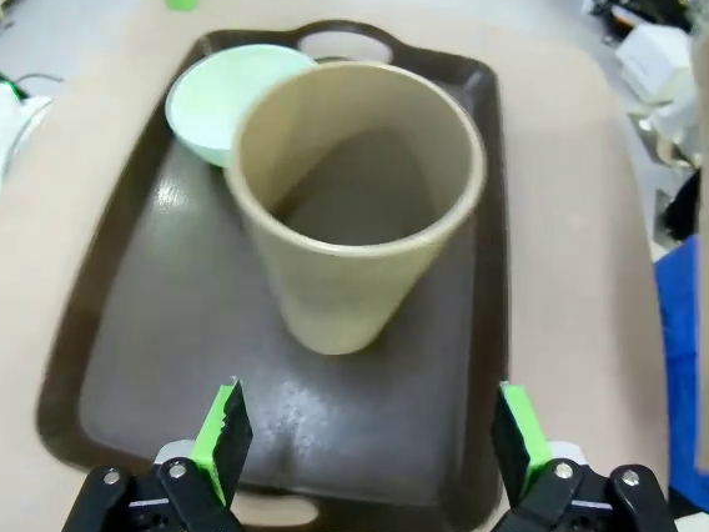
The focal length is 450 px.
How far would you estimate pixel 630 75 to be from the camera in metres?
1.738

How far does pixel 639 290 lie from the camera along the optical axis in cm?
31.9

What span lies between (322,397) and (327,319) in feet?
0.292

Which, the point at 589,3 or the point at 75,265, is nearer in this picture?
the point at 75,265

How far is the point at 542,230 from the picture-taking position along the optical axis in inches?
13.26

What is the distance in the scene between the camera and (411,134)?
19.0cm

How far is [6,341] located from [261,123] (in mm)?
276

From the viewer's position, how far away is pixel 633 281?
0.322 metres

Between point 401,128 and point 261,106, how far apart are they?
0.064 meters

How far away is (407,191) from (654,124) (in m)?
1.971

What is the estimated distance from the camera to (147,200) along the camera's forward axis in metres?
0.324

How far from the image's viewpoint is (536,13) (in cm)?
202.2

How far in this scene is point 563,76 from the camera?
1.416 feet

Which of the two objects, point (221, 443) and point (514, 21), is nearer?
point (221, 443)

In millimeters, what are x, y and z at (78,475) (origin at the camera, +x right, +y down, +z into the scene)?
(-181, 136, 235)

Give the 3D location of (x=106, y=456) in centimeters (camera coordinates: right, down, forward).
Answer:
(-15.4, 11.8, 23.4)

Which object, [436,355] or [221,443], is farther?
[436,355]
